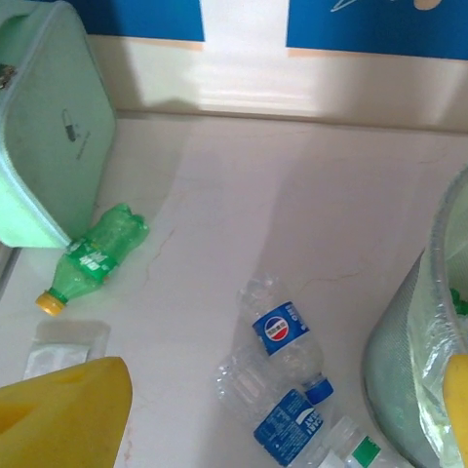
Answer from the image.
lens-to-green bottle @ column 90, row 258 distance: 0.466 meters
the green bottle @ column 90, row 258 width (real): 0.059 meters
the green bottle @ column 90, row 258 tip-to-tip length: 0.155 meters
